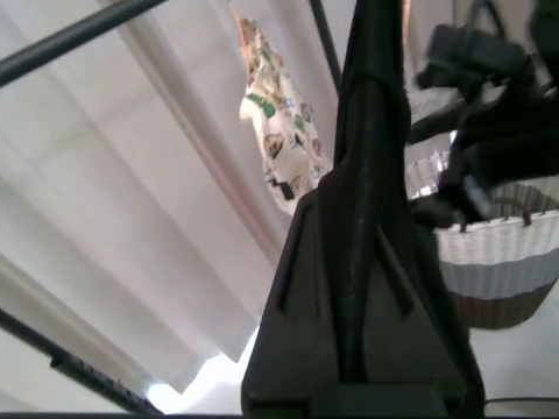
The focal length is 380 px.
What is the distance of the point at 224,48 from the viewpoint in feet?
3.220

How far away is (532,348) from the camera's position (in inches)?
40.29

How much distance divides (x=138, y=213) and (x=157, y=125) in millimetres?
243

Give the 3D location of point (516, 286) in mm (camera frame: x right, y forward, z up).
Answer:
(619, 950, -202)

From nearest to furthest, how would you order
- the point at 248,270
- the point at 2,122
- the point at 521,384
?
1. the point at 2,122
2. the point at 521,384
3. the point at 248,270

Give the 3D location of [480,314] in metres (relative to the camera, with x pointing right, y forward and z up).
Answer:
(0.578, 1.053, -0.303)

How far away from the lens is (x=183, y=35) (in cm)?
92.4

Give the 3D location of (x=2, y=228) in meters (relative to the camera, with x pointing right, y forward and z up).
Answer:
(-0.623, 0.878, -0.044)

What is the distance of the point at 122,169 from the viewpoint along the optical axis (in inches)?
37.99

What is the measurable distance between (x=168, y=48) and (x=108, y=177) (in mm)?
347

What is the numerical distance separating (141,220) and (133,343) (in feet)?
1.362

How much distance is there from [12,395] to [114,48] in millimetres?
918

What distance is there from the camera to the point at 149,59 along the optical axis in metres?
0.905

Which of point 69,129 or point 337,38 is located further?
point 337,38

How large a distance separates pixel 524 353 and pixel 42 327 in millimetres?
1309

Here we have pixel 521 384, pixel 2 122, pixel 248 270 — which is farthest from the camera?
pixel 248 270

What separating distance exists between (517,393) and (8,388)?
132.4 cm

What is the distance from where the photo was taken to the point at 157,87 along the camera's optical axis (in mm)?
937

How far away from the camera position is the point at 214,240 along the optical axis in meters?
1.195

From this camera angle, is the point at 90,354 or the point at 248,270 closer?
the point at 90,354

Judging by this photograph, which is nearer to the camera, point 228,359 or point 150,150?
point 150,150

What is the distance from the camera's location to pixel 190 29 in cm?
92.6

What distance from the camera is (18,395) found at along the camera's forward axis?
1.018m
